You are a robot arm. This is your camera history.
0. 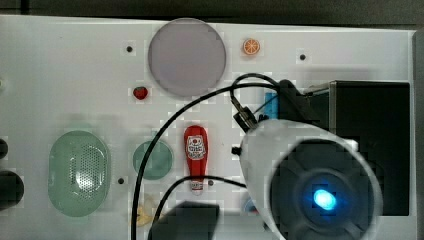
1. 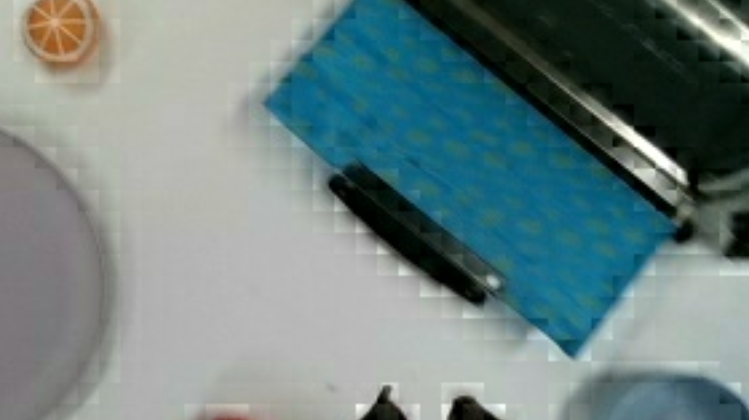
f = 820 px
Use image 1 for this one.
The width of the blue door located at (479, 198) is 10.1 cm.
